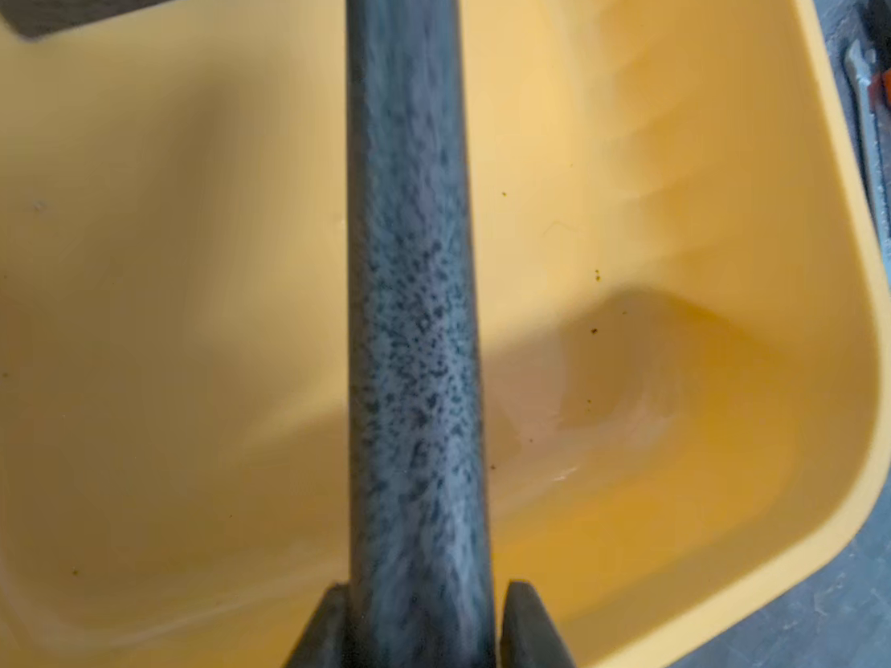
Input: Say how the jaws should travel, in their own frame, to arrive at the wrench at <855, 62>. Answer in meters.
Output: 0.209 meters to the right, 0.076 meters up, 0.224 meters forward
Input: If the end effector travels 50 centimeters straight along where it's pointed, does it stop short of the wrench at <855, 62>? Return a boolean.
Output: false
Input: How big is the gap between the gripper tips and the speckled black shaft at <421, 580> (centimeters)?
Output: 3.0 centimeters
